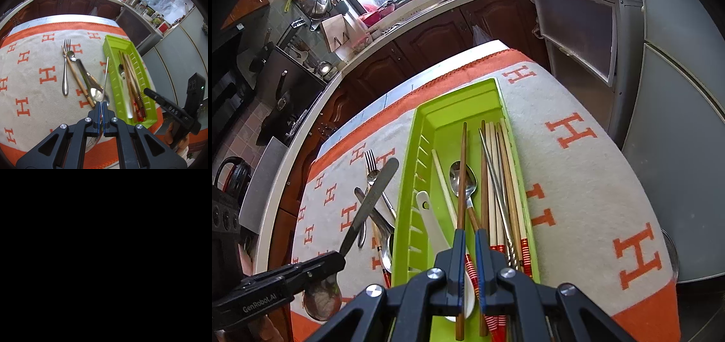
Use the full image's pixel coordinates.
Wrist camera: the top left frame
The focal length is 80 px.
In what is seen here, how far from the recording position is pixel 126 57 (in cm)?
27.6

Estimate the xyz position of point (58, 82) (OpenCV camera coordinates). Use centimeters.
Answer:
(-10.7, -0.3, 16.8)

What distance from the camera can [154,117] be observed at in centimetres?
19.4

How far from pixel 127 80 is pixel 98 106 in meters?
0.157

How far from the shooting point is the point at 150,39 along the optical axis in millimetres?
542

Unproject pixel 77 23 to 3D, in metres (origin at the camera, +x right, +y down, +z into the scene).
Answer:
(-0.117, -0.269, 0.264)

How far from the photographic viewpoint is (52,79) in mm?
164

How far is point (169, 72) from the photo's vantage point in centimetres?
46.3

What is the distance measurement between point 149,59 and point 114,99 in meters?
0.616

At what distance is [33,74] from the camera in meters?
0.145

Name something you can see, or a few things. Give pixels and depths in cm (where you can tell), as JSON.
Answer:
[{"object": "large metal spoon", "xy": [106, 78]}, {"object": "wooden chopstick", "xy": [76, 77], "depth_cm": 18.5}, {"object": "small spoon", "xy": [71, 56], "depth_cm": 19.6}, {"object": "fork", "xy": [65, 73], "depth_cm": 18.1}, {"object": "cream cloth", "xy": [32, 65]}]

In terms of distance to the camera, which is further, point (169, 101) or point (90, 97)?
point (90, 97)

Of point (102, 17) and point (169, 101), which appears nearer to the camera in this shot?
point (169, 101)

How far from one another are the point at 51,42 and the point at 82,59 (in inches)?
4.85

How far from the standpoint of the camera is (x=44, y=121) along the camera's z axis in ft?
0.413

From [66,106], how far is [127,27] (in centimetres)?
95.1

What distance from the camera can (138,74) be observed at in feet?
0.839

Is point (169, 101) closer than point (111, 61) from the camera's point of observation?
Yes
